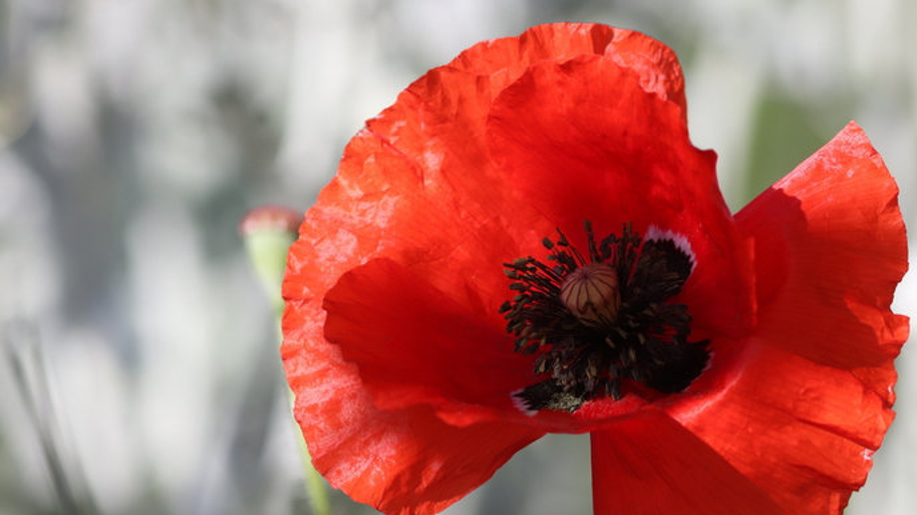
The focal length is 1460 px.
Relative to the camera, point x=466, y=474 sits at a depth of 14.8 cm.
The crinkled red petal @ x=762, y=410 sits 14.3 cm from the camera.
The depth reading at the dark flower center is 16.8 cm.
